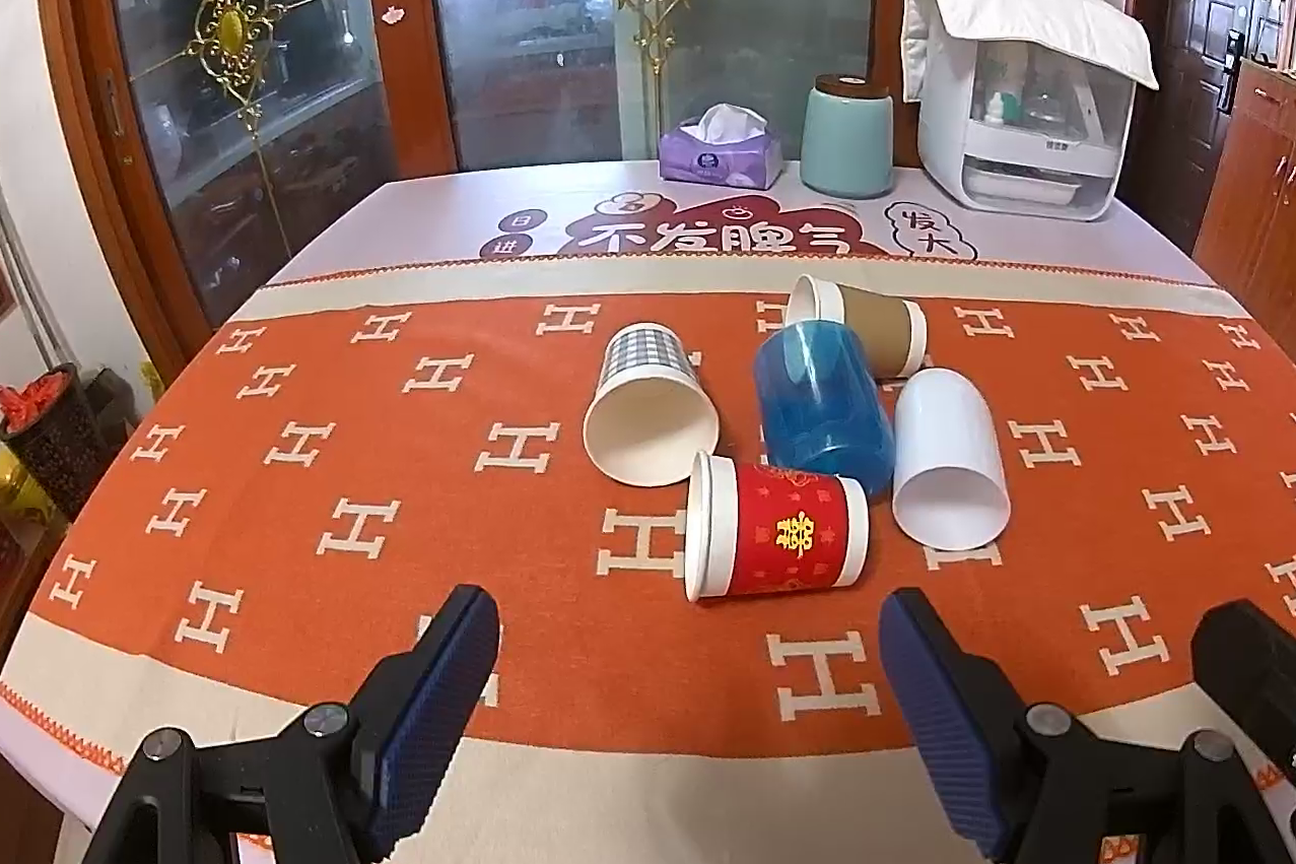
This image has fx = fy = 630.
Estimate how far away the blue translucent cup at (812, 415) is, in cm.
35.1
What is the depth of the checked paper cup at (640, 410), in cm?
34.4
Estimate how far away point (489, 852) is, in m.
0.20
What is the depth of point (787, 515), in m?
0.27
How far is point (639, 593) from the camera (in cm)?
30.9
